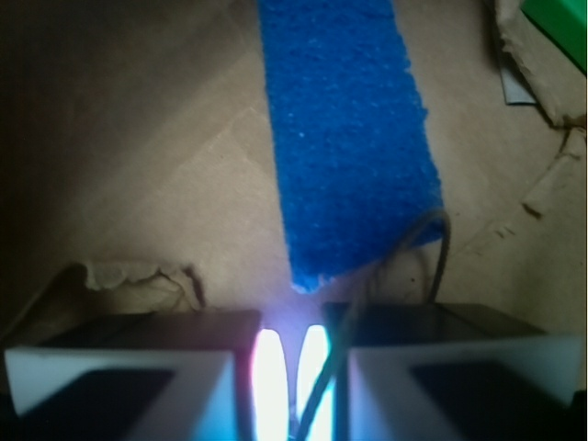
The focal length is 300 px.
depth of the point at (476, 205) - 7 cm.
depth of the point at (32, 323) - 6 cm.
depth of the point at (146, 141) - 7 cm.
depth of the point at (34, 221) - 6 cm.
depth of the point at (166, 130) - 7 cm.
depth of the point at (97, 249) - 7 cm.
